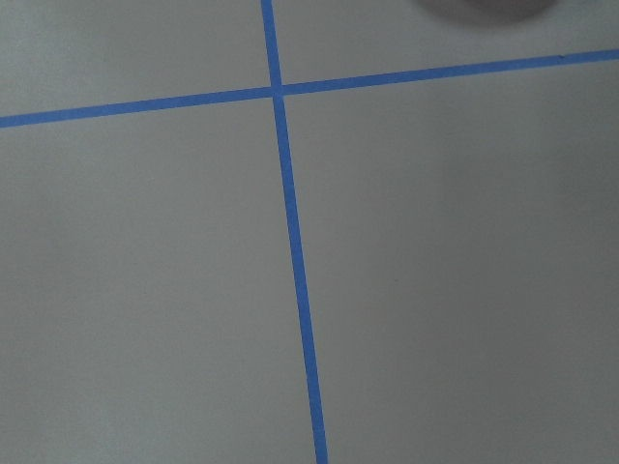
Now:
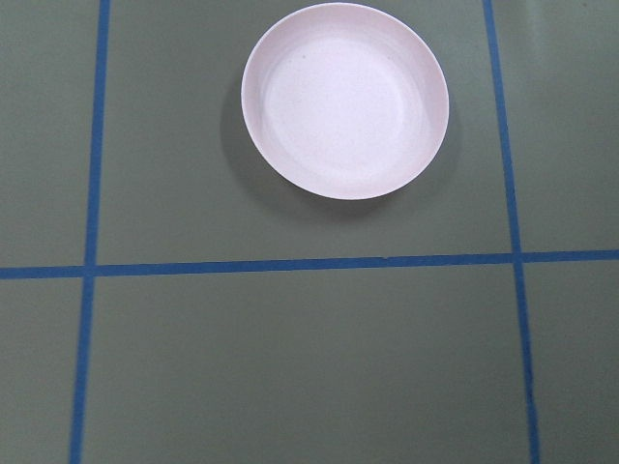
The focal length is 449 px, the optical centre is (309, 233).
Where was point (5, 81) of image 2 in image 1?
out of view
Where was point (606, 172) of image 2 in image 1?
out of view
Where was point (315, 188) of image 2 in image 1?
out of view
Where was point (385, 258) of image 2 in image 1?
[561, 56]
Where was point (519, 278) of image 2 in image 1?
out of view
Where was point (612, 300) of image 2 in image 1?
out of view
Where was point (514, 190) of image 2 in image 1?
out of view
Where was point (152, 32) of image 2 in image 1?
out of view
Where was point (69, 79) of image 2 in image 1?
out of view
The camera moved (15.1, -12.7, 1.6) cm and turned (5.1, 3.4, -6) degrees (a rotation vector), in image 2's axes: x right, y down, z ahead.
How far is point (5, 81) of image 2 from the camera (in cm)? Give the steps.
Same point in image 1: out of view, so can't triangulate
Depth by eye ≈ 40.6 cm
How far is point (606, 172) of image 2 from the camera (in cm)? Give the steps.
Same point in image 1: out of view, so can't triangulate
Depth by eye ≈ 47.3 cm
